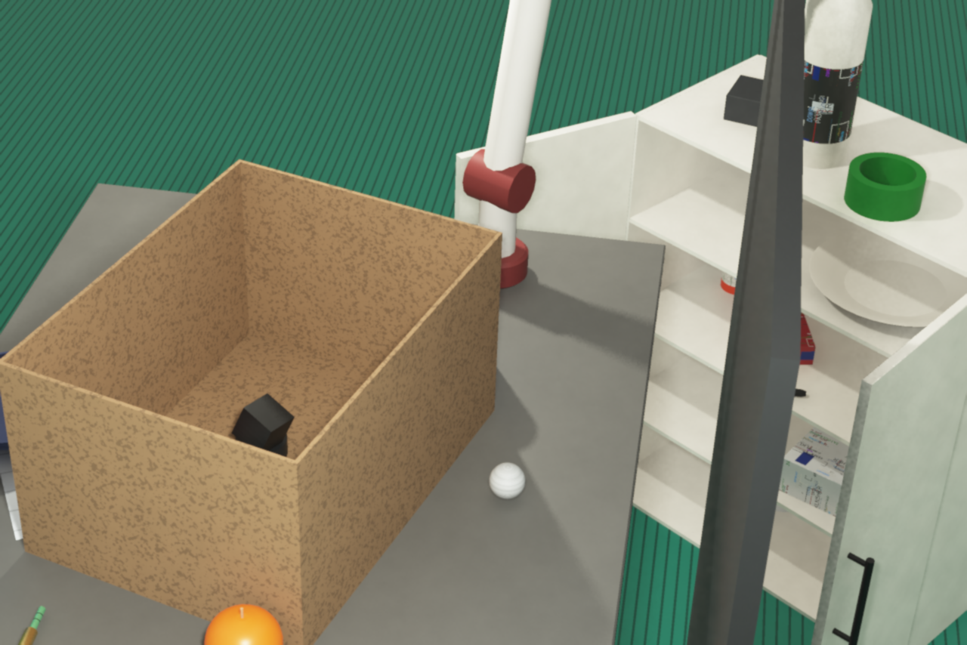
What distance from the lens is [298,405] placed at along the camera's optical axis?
6.157 feet

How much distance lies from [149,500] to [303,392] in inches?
13.93

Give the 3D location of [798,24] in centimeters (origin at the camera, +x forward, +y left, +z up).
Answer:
(166.6, -29.2, 27.6)

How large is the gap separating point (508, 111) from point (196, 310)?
1.338 ft

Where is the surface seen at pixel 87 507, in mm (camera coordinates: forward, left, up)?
(1610, 355, -165)

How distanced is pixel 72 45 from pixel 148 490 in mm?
2935

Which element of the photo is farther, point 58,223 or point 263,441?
point 58,223

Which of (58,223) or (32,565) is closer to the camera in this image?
(32,565)

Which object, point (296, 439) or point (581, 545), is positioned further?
point (296, 439)

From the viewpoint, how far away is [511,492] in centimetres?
175.1

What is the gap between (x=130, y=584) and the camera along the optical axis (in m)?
1.643

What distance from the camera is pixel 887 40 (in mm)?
4464

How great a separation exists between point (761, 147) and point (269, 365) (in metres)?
0.570

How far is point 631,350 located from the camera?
6.505ft

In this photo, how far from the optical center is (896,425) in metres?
2.223

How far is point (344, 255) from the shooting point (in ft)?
6.102

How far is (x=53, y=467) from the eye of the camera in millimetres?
1602
